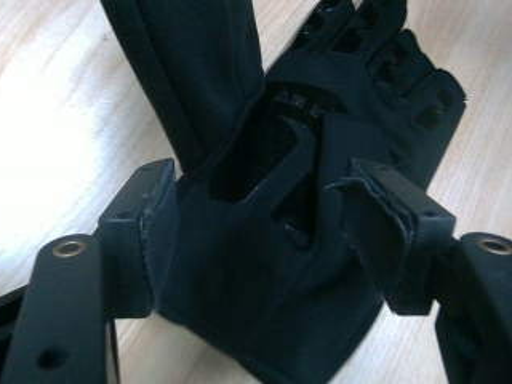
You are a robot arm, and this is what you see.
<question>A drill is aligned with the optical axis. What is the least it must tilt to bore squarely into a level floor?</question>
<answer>About 22°.</answer>
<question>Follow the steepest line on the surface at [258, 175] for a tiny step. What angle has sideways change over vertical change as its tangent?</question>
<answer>About 76°.</answer>
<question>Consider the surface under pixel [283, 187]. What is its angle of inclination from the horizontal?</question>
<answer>About 8°.</answer>
